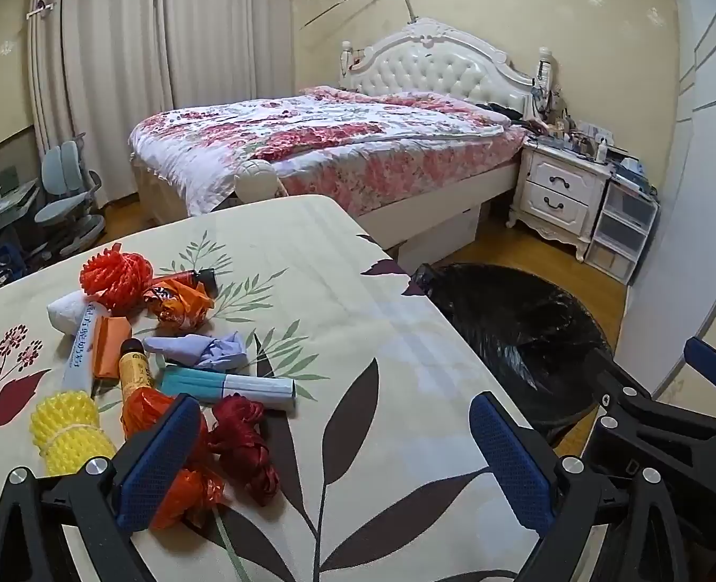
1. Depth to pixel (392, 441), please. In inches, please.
About 6.9 in.
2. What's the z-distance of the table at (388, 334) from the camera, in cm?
Approximately 24.5 cm.
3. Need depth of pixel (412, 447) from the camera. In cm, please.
It's about 17.1 cm away.
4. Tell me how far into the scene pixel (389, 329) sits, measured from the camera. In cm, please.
It's 25.0 cm away.
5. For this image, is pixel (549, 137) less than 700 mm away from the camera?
No.
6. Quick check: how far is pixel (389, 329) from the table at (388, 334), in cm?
Somewhere around 0.6 cm.
